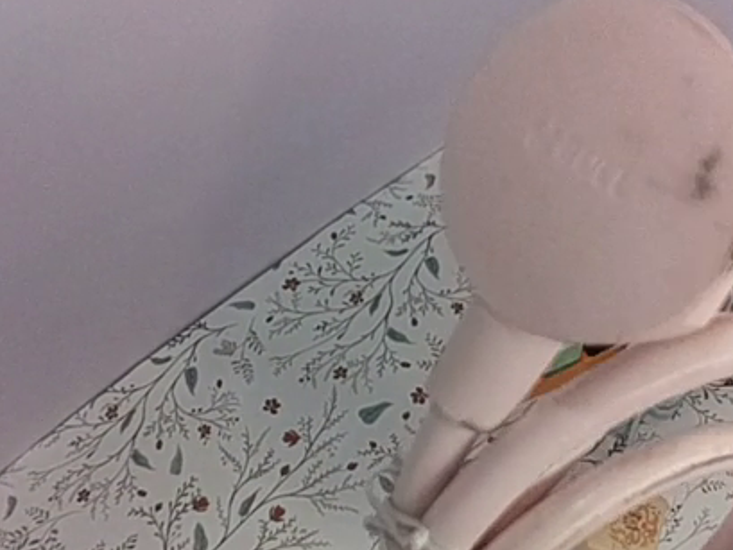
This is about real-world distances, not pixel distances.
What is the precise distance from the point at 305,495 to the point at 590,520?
489 millimetres

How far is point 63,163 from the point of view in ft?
1.452

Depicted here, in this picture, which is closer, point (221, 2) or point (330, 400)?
point (221, 2)

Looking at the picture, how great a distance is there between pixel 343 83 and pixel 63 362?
393mm

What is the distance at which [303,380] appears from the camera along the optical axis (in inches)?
23.25

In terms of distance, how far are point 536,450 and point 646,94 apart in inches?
1.58

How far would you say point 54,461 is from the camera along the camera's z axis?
55.7cm

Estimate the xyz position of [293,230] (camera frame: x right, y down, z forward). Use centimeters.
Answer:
(-8.2, -5.0, 68.0)

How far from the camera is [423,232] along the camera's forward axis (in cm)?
69.3

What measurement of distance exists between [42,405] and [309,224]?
1.158ft

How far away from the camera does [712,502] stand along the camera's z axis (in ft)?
1.522

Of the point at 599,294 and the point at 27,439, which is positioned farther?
the point at 27,439

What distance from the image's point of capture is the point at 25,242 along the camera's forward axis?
454 mm

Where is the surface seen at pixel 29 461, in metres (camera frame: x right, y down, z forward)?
(-0.358, 0.191, 0.559)

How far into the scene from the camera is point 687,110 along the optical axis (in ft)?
0.168

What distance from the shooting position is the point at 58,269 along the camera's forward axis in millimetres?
492

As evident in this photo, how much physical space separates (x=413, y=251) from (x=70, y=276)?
0.361 m

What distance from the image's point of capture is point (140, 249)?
0.546 meters

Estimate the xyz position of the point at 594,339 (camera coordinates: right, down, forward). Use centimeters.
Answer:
(2.2, 0.6, 5.7)

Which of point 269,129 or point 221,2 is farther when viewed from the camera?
point 269,129

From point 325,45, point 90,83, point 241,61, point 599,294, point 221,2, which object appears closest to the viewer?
point 599,294

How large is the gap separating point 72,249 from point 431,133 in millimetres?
447

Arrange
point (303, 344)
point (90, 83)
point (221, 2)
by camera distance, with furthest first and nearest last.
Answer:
1. point (303, 344)
2. point (221, 2)
3. point (90, 83)
